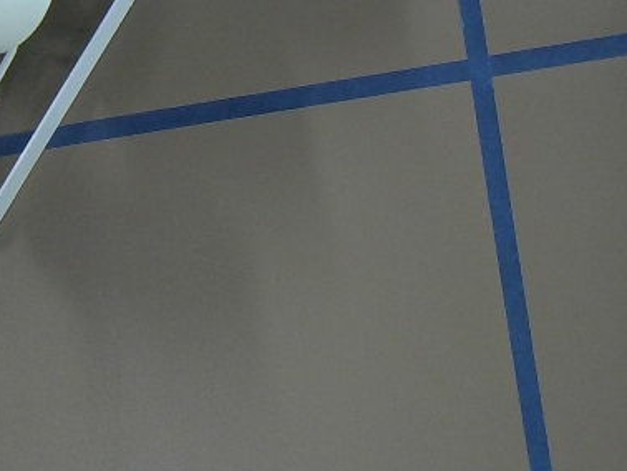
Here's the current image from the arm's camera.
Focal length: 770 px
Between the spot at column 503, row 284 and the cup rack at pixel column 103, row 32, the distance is twenty-two centimetres.
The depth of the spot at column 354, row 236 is thirty-six centimetres.
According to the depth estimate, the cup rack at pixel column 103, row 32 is thirty-seven centimetres from the camera.
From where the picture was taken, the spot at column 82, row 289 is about thirty-eight centimetres away.
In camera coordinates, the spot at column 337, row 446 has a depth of thirty-six centimetres.
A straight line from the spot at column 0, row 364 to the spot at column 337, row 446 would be seventeen centimetres long.
